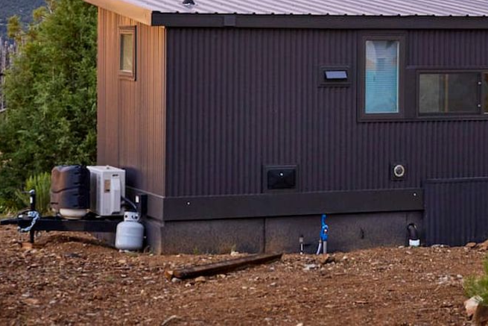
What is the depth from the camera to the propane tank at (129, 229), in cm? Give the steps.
Opposite edges: (129, 211), (129, 251)
Real span across the line of sight ≈ 37.4 cm
Span in pixels = 251 - 211 = 40 px
Focal length ≈ 1100 px
Depth = focal length * real span / span in pixels = 1100 * 37.4 / 40 = 1028.5 cm
